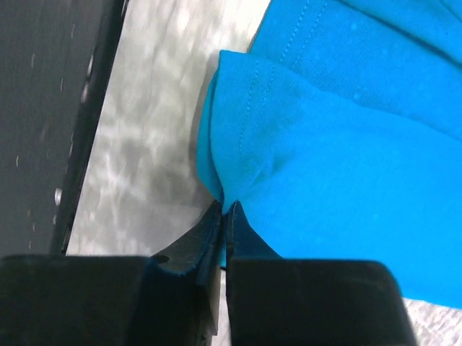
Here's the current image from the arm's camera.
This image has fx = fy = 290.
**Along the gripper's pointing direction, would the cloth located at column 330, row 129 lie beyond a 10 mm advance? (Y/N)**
Y

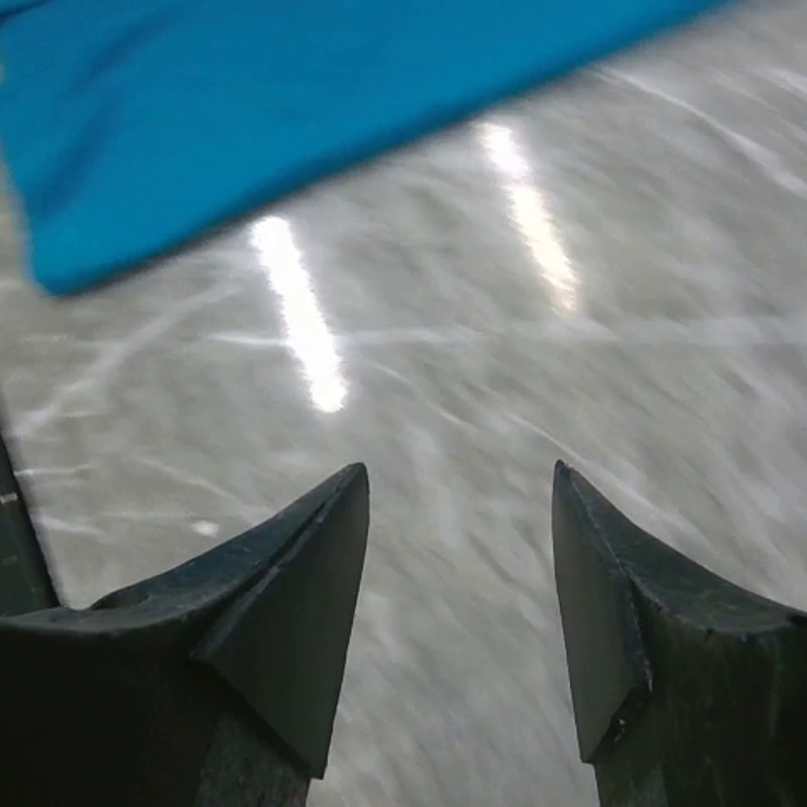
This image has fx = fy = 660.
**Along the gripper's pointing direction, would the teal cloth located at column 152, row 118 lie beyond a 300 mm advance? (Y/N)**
N

